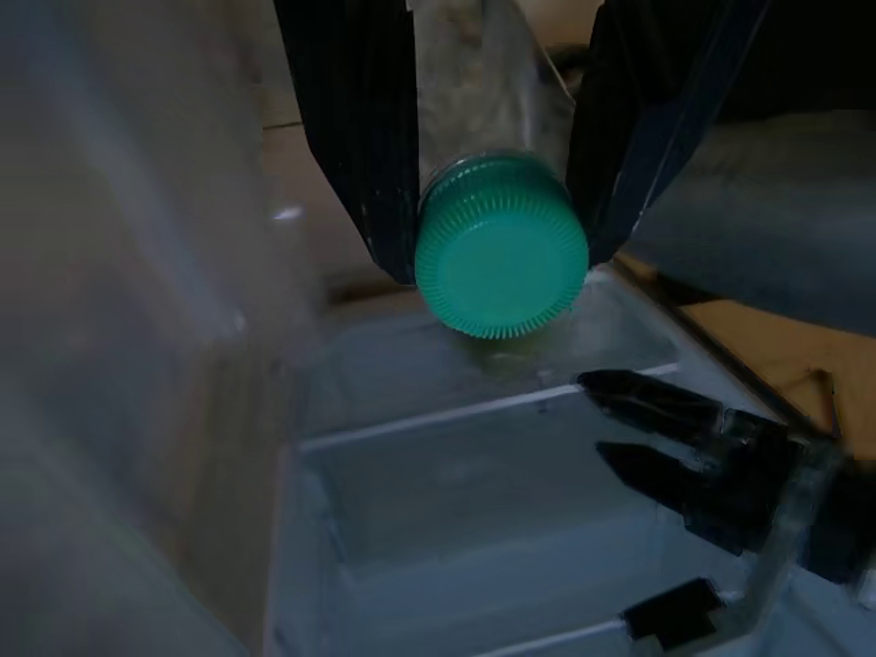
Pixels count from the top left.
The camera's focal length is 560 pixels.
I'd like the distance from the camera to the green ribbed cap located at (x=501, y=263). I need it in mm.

Around 88 millimetres.

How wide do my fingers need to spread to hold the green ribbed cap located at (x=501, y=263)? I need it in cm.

Around 2.7 centimetres.

